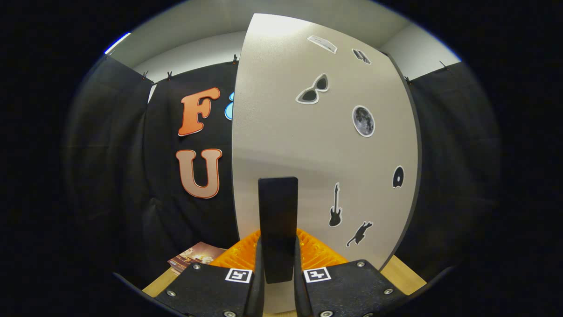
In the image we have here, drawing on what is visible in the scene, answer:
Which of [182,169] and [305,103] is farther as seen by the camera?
[182,169]

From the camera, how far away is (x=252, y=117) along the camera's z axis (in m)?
0.170

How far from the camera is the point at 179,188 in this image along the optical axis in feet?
2.818

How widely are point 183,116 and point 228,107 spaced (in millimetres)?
355

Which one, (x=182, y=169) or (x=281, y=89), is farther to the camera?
(x=182, y=169)

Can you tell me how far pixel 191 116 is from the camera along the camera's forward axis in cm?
85.7

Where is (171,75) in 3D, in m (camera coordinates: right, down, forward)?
(-0.996, -0.900, 0.917)

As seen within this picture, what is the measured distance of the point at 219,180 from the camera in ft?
2.747

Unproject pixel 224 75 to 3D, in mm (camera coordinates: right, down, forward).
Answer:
(-396, -677, 879)

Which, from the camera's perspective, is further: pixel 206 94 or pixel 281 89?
pixel 206 94

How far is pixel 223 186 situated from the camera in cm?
84.0

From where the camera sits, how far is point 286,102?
0.177 m

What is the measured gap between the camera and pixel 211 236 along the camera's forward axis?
32.67 inches

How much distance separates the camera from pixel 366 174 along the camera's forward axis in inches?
8.04

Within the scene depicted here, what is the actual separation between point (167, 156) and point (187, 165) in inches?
8.56

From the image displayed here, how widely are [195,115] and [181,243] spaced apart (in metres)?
1.081

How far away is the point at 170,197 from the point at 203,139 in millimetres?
553

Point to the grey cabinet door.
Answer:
(322, 150)
